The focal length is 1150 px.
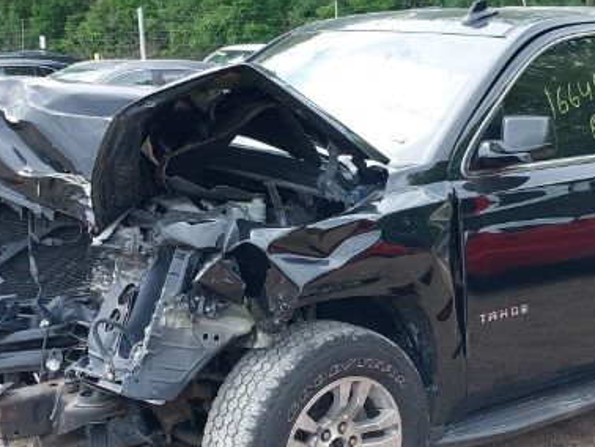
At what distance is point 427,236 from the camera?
417 cm

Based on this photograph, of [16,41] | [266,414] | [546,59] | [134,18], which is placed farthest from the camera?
[16,41]

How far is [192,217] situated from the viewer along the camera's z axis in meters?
4.19

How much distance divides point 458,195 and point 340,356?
81 centimetres

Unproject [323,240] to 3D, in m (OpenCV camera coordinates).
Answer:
(0.09, 0.06, 3.88)

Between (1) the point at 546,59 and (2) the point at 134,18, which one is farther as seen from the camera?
(2) the point at 134,18

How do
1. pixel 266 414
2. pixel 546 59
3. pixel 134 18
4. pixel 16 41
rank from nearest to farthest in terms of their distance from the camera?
pixel 266 414, pixel 546 59, pixel 134 18, pixel 16 41

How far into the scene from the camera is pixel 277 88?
12.9 ft

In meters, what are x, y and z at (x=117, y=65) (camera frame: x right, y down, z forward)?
(-2.23, -1.96, 14.57)

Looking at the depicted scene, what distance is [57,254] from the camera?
15.6ft

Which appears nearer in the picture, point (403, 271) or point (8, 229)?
point (403, 271)

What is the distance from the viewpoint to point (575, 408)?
4.69 m

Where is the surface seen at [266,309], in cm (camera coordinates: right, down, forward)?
(-10, 29, 388)

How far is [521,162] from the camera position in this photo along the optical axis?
4485 millimetres

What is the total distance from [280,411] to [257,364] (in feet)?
0.66

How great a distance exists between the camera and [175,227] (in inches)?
152

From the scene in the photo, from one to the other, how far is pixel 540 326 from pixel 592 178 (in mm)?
666

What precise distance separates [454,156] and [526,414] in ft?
3.62

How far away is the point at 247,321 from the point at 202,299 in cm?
17

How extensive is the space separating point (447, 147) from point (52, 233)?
1.64 meters

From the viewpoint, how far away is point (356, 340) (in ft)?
13.1

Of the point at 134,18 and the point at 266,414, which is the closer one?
the point at 266,414

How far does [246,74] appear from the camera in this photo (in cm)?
389
